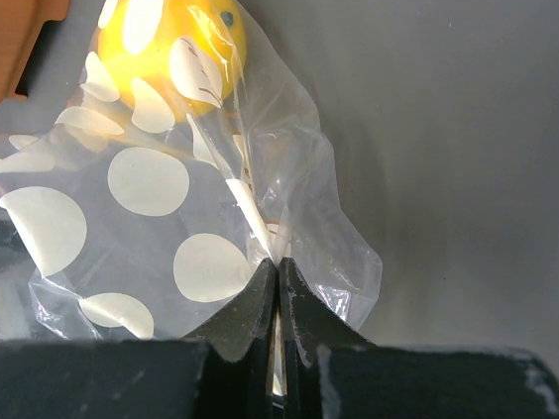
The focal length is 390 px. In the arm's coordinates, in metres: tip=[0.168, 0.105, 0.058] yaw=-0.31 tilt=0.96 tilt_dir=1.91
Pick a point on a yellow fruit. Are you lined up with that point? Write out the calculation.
Yellow fruit: at (201, 24)
Spot straight below the gripper: (320, 250)
Gap right in the image ≈ -0.045 m
Gap up in the image ≈ 0.096 m
Image right, in the arm's axes = (cos(yaw), sin(yaw)) = (cos(-0.31), sin(-0.31)) = (0.952, -0.305)
Image up, in the arm's axes = (-sin(yaw), cos(yaw)) = (0.305, 0.952)
Move = gap right · image right + gap up · image up = -0.045 · (0.952, -0.305) + 0.096 · (0.305, 0.952) = (-0.014, 0.105) m
New position = tip + move = (0.168, 0.105) + (-0.014, 0.105) = (0.154, 0.210) m
Distance to move = √((-0.014)² + 0.105²) = 0.106 m
Lined up (within 0.02 m)? 0.106 ≥ 0.02, so no
